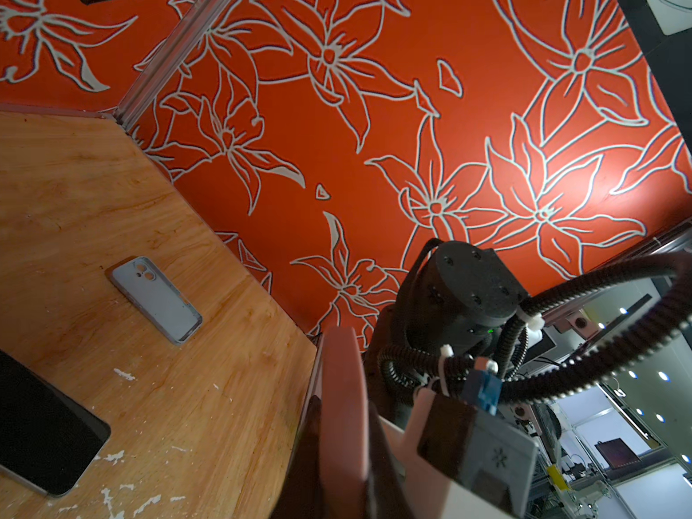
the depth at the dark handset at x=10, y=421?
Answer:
approximately 28.0cm
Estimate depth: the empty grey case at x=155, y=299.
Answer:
approximately 48.3cm
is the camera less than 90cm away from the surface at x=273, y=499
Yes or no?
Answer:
yes
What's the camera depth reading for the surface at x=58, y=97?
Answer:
approximately 53.5cm
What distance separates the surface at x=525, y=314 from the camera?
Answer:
approximately 19.0cm
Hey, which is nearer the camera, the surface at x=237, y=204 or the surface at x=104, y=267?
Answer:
the surface at x=104, y=267
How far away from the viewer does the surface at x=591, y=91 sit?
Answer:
approximately 63.1cm
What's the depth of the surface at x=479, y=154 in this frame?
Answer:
approximately 68.9cm
